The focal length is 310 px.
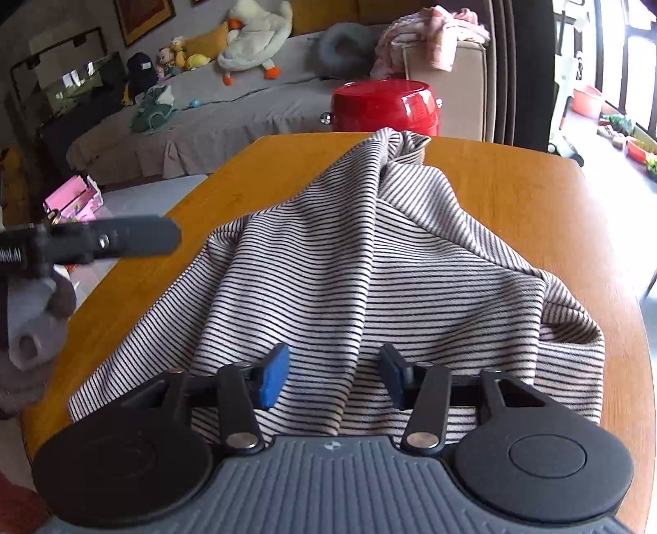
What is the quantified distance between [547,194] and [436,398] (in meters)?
0.31

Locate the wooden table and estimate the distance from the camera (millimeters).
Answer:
(513, 197), 270 millimeters

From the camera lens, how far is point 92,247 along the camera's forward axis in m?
0.18

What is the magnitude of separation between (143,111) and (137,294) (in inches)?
80.75

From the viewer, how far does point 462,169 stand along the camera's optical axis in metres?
0.32

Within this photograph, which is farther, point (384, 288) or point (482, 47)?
point (482, 47)

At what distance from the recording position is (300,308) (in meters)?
0.18

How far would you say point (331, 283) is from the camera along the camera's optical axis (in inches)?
7.21

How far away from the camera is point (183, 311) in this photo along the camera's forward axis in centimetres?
20.6

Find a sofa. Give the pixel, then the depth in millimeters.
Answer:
(230, 111), 1178 millimeters

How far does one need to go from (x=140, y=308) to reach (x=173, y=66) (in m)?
2.36

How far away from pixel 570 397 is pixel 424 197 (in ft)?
0.56

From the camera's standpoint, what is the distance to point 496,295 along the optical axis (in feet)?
0.51

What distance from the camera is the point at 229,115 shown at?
3.741ft

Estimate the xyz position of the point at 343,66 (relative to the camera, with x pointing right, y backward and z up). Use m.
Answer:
(0.055, -1.183, 0.990)

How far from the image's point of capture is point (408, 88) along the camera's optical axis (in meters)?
0.57

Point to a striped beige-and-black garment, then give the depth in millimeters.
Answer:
(361, 263), 179 millimeters

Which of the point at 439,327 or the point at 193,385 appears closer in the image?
the point at 193,385

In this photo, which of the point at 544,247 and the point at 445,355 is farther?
the point at 544,247

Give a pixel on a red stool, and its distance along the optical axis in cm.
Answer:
[384, 107], 55.2 cm

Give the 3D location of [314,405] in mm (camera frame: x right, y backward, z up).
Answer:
(-8, -133, -59)
